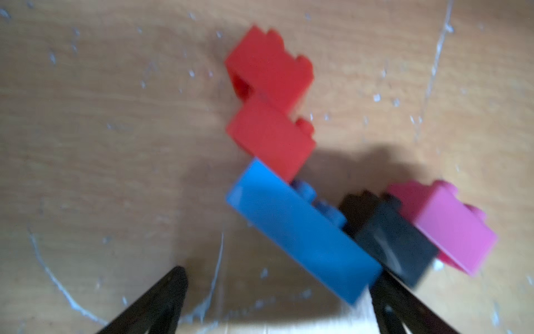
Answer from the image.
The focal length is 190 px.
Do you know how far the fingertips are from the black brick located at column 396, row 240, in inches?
2.3 in

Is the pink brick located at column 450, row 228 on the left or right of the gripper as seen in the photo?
right

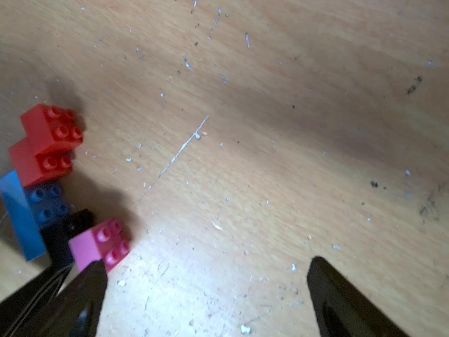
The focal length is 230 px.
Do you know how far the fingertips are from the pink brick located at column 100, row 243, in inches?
4.0 in

